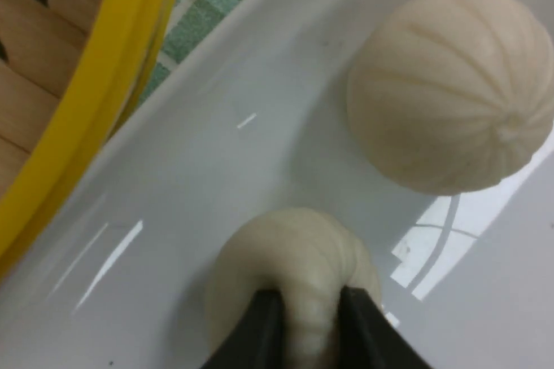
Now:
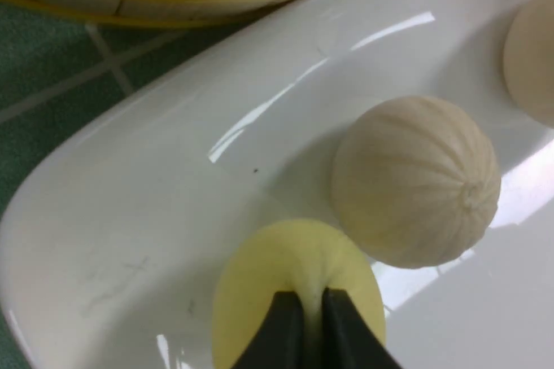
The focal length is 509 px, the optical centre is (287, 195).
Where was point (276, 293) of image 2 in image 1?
on the gripper
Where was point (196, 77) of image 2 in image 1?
out of view
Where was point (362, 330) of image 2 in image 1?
on the gripper
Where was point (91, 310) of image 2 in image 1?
out of view
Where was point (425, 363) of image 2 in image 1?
out of view
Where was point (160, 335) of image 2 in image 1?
out of view
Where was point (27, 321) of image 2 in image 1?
out of view
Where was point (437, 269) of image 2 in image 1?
out of view
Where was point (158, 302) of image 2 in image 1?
out of view
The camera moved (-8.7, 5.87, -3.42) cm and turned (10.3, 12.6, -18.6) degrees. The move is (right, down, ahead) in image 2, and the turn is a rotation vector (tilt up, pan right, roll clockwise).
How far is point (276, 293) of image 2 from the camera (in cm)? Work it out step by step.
In image 1: it moves with the camera, so can't triangulate
Depth ≈ 11.1 cm
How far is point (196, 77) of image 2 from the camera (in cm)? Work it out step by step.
In image 1: out of view, so can't triangulate
Depth ≈ 12.9 cm
